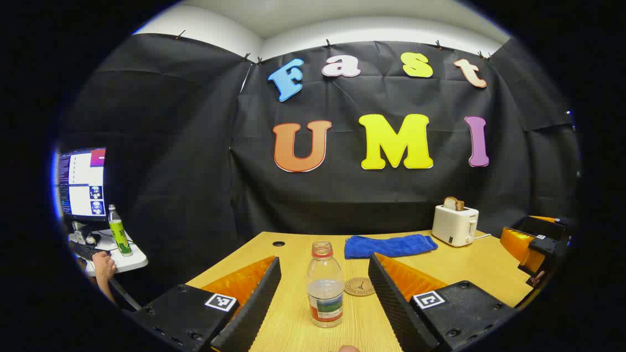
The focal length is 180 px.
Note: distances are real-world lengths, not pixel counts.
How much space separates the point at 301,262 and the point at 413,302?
0.493m

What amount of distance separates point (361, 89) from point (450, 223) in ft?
2.625

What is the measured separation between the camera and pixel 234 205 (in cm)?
82.9

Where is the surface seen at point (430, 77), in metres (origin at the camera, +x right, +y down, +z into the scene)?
(0.633, -0.646, 0.664)

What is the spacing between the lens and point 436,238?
21.68 inches

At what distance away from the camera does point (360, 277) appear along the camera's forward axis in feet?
1.207

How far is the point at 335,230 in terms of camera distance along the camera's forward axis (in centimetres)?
75.0

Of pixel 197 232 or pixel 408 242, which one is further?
pixel 197 232

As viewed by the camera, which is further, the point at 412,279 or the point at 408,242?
the point at 408,242

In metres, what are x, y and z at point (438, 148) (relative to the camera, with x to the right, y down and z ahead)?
(0.566, -0.154, 0.640)

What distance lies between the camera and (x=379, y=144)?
2.345 ft

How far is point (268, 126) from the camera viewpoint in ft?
2.862

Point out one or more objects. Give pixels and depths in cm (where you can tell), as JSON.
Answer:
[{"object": "folded blue towel", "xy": [389, 246], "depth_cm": 51.5}, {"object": "light wooden bench", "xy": [460, 265], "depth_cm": 31.5}, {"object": "capless water bottle", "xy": [325, 293]}, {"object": "round coaster", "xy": [359, 286], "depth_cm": 32.4}, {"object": "white toaster", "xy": [456, 224], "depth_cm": 44.5}]

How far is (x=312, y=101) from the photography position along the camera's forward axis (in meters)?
0.846

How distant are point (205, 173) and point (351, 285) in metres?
0.781

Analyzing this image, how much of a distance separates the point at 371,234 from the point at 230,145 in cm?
86.6

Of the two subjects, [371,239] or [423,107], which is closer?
[371,239]

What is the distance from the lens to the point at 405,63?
27.68 inches
